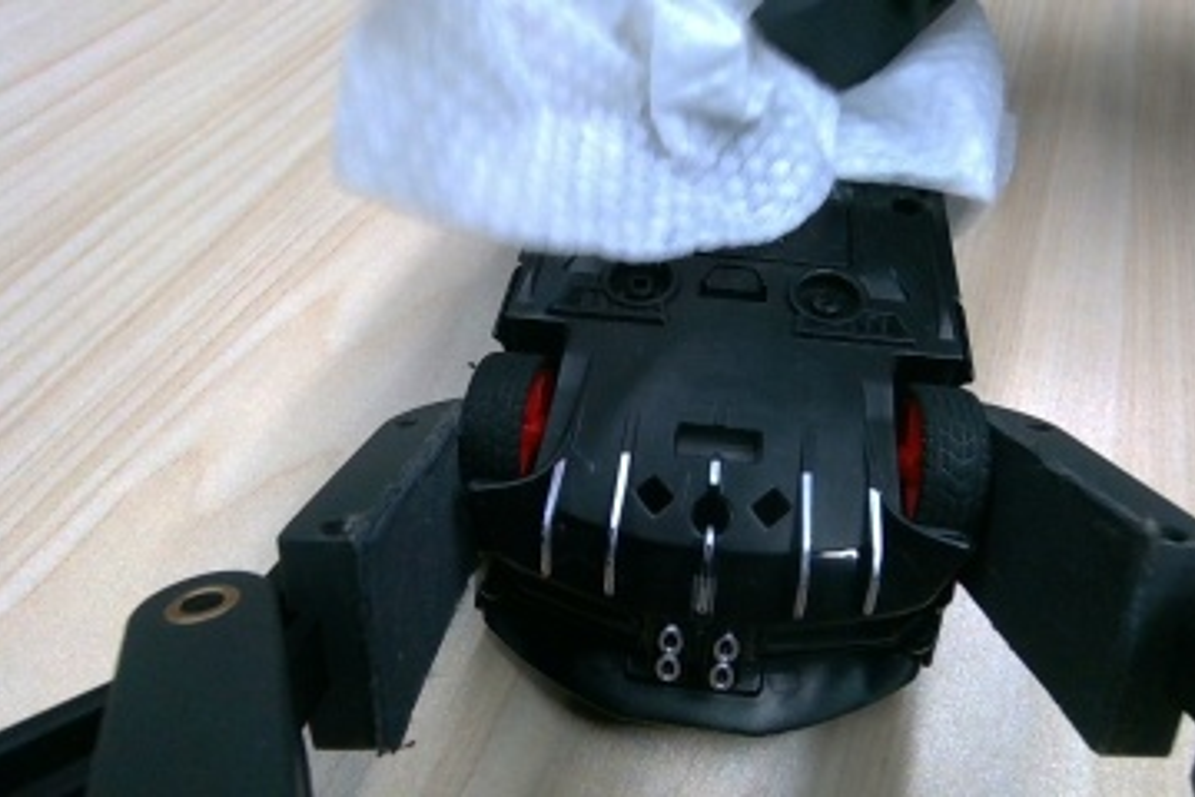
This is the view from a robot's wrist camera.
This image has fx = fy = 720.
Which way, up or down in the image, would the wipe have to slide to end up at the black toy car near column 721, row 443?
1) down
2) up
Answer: 1) down
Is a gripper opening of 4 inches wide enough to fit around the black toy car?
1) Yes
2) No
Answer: 1) Yes
